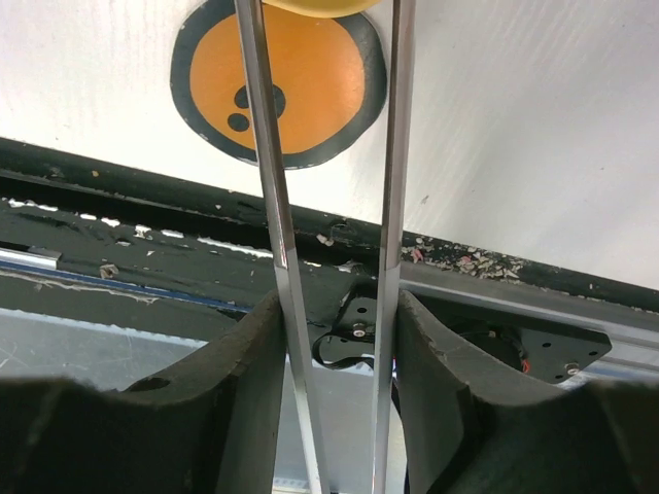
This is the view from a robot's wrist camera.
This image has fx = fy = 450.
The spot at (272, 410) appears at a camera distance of 106 mm.
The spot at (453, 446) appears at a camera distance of 62 mm.
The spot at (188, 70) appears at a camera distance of 186 mm.
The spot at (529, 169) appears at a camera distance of 214 mm.
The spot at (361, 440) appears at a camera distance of 441 mm.
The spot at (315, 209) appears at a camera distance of 258 mm.
